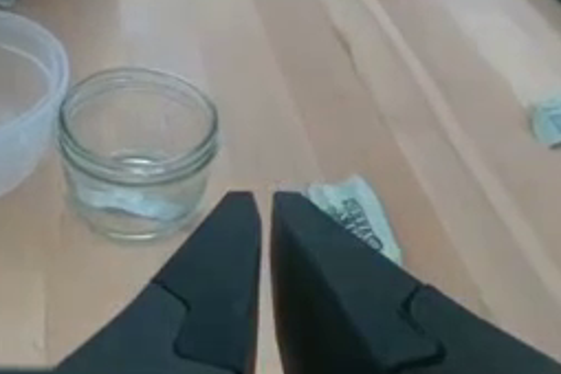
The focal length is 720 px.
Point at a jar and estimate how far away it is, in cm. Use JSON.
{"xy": [139, 124], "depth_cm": 34.2}
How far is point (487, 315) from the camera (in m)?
0.306
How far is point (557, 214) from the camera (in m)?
0.360
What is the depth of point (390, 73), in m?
0.446
